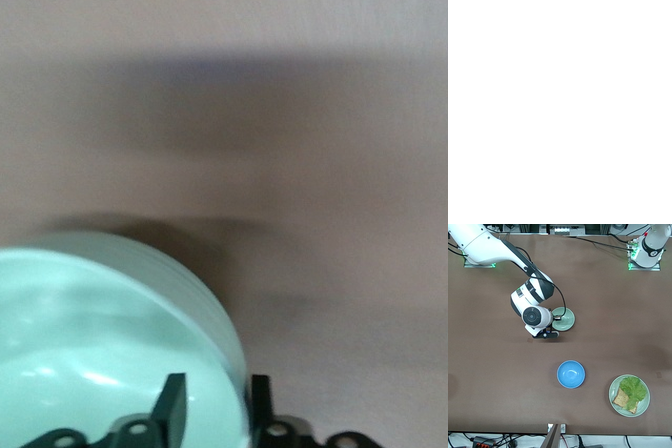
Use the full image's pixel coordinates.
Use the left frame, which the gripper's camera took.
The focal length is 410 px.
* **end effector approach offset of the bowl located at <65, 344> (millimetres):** 42
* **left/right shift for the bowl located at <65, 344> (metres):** 0.080 to the left
